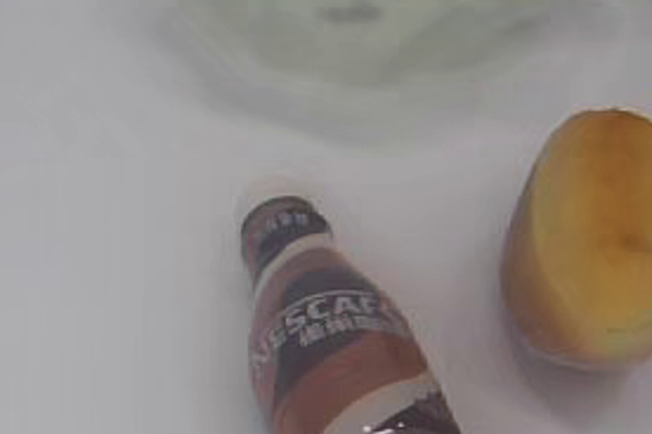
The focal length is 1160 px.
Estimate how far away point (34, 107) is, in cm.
55.5
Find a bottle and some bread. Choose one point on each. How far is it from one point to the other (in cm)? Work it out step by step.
Bottle: at (343, 373), depth ≈ 36.7 cm
Bread: at (596, 237), depth ≈ 39.5 cm
Offset across the image ≈ 10.1 cm
Depth offset = 39.5 − 36.7 = 2.8 cm
Straight-line distance = √(offset across the image² + depth offset²) = √(10.1² + 2.8²) = 10.5 cm
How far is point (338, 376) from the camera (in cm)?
36.7
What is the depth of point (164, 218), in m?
0.50
